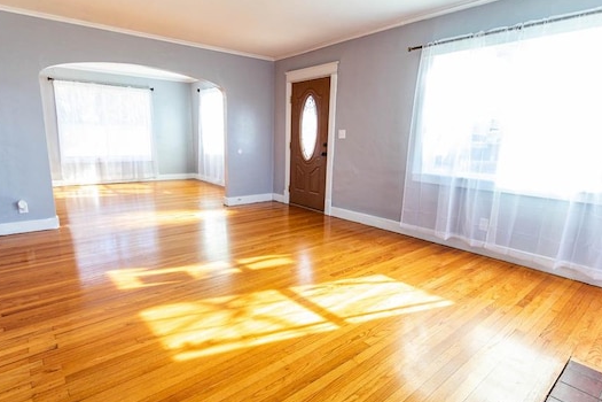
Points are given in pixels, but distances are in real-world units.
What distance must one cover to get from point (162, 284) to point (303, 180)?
3422 mm

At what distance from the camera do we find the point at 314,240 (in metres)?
4.04

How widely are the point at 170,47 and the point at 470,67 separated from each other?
4020 millimetres

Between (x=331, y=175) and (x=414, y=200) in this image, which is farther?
(x=331, y=175)

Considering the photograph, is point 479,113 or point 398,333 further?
point 479,113

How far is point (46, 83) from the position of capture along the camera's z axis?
6.98 meters

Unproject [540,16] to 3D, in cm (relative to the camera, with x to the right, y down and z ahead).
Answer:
(214, -164, 302)

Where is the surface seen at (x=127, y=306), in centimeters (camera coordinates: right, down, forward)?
(-126, 77, 239)

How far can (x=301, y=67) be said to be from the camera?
5.51 metres

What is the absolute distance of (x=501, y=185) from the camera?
3292 mm

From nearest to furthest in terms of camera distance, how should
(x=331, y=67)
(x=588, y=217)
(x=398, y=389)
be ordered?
(x=398, y=389)
(x=588, y=217)
(x=331, y=67)

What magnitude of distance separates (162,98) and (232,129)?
398 cm

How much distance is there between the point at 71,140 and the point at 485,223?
27.1 ft

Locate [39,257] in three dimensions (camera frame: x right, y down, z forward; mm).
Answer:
(-2601, 567, 3242)

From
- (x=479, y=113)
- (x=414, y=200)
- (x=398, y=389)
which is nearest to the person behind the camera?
(x=398, y=389)

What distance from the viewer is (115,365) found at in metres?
1.76

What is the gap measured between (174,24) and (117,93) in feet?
15.0

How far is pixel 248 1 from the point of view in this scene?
3.43m

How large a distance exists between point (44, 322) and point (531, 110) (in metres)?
4.20

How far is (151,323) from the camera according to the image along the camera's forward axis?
2.18 meters

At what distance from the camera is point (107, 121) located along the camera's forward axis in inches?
306

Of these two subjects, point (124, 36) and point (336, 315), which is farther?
point (124, 36)

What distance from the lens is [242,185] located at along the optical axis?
6046 mm
